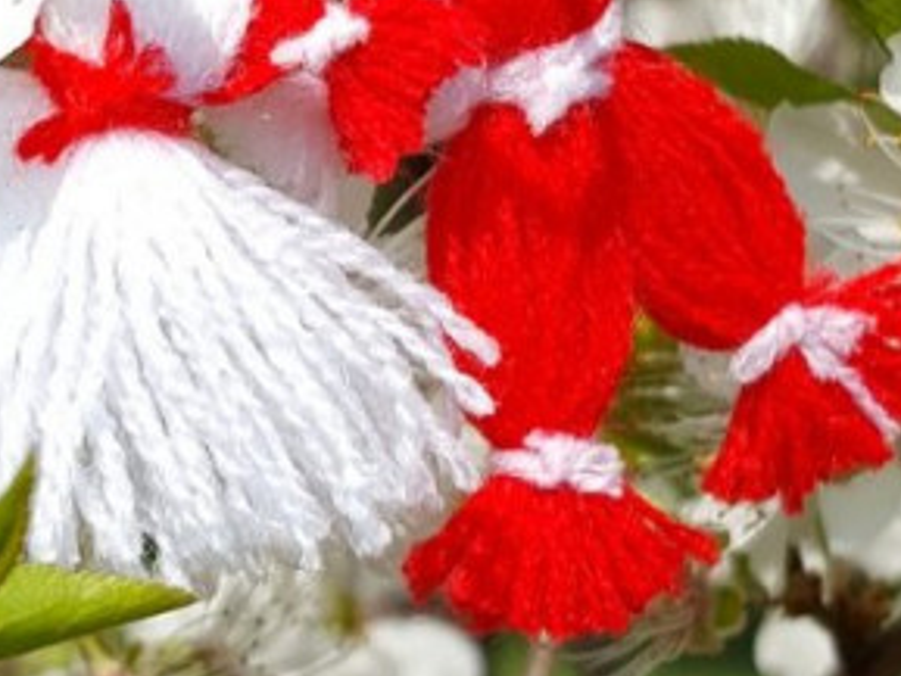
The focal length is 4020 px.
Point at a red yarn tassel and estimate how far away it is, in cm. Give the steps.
Pixel: (553, 559)
Edge pixels: (403, 565), (715, 552)
Apparent span = √((715 - 403)² + (565 - 552)²) = 312 px
True span ≈ 1.6 cm
Distance = focal length · true span / apparent span = 4020 · 1.6 / 312 = 20.6 cm
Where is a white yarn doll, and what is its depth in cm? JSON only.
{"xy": [113, 232], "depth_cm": 20.0}
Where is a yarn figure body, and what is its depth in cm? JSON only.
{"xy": [581, 113], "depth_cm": 21.5}
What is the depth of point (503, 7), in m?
0.214
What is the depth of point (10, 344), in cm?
19.7
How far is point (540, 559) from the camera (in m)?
0.208
